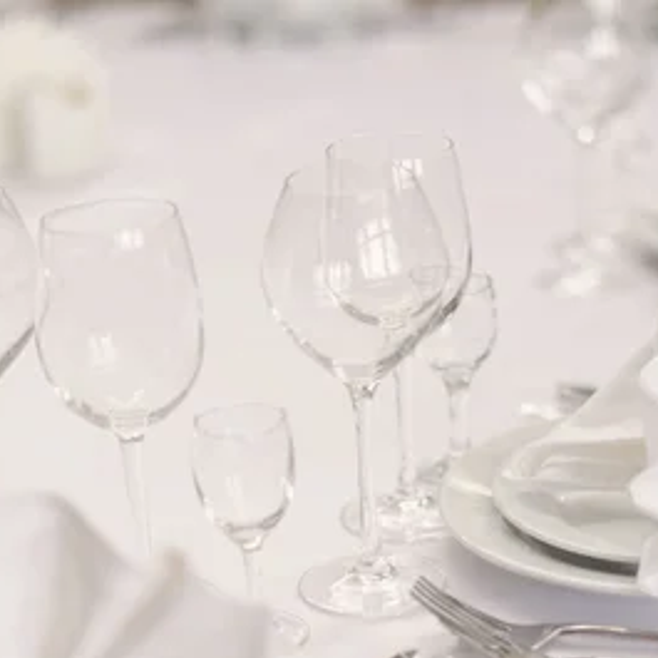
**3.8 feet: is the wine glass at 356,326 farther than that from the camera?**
Yes.

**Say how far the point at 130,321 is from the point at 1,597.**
About 0.7 feet.

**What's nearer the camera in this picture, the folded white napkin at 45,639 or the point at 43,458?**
The folded white napkin at 45,639.

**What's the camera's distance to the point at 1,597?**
About 4.3 feet.

